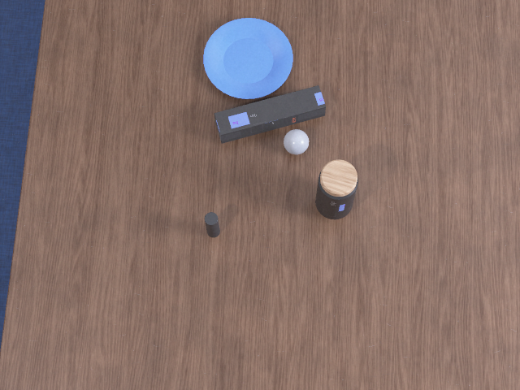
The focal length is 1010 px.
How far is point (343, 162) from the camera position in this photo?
1.569 metres

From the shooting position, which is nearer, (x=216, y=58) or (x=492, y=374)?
(x=492, y=374)

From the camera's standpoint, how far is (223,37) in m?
1.774

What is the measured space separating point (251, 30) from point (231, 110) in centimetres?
17.1

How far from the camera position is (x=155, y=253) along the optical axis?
166.1 cm

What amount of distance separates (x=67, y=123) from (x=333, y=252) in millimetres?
509

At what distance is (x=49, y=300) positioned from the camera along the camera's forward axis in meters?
1.638

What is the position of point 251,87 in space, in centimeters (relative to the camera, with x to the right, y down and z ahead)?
(-1.5, -18.7, 174.5)

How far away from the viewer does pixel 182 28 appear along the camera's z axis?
1.793 meters

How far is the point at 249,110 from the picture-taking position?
169.8cm

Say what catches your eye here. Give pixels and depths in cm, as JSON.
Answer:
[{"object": "plate", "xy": [248, 58], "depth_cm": 176.9}, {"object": "box", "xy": [270, 114], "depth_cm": 169.5}]

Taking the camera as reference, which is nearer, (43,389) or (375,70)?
(43,389)

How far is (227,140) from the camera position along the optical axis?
67.57 inches

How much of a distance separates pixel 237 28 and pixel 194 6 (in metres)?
0.093

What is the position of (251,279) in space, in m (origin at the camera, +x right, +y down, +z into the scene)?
(-0.014, 0.139, 1.646)

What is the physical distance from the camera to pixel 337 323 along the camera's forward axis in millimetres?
1621

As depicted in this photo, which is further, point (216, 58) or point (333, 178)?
point (216, 58)

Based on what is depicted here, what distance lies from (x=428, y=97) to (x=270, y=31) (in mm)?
300
